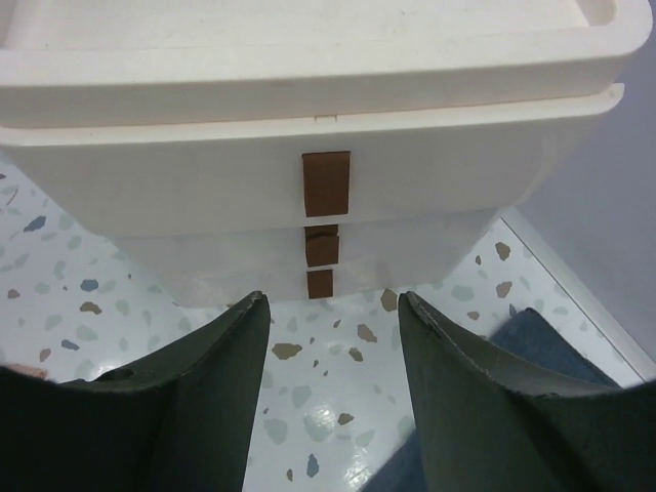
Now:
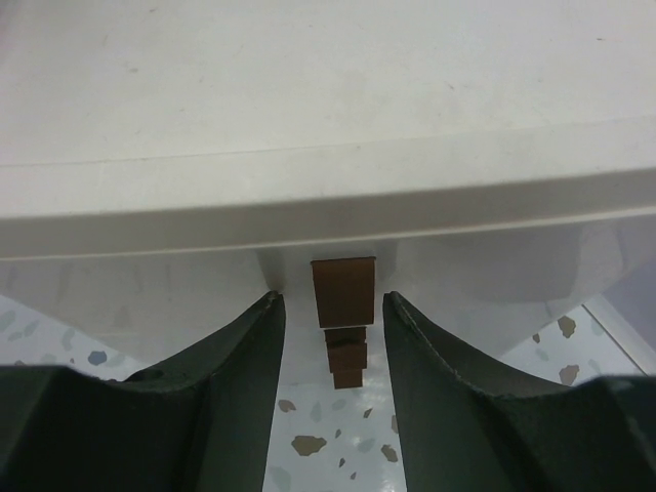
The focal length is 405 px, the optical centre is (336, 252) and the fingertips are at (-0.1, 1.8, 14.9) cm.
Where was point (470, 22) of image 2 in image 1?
out of view
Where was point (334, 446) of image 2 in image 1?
[309, 350]
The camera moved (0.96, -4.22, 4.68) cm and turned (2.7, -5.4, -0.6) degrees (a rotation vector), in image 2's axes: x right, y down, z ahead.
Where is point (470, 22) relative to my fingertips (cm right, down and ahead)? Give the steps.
Match in image 1: out of view, so can't triangulate
Estimated depth ~ 14.0 cm
Right of the camera ~ 4.7 cm
Down from the camera ~ -8.1 cm
Offset = (right, down, depth) - fingertips = (4.7, -8.1, 14.0) - (-0.1, 1.8, 14.9) = (4.8, -9.9, -0.9) cm
Between the fingers? no
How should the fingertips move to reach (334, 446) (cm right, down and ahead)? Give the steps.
Match in image 1: (309, 350)
Lens distortion: small
Corrected for the turn = (309, 350) rotated by (-2.7, 5.4, 0.6) degrees = (346, 370)
Parallax in y = 370 - 446 = -76 px
Pixels from centre = 370 - 252 = 118 px
Depth = (focal length * move down - pixels from centre * move ahead) / parallax = (405 * (-4.22) - 118 * 4.68) / (-76) = (-1709.1 - 552.24) / (-76) = -2261.34 / (-76) = 29.8 cm
Right of the camera ~ -0.1 cm
Down from the camera ~ 14.4 cm
Offset = (right, down, depth) - fingertips = (-0.1, 14.4, 29.8) - (-0.1, 1.8, 14.9) = (0.0, 12.6, 14.9) cm
Between the fingers? no
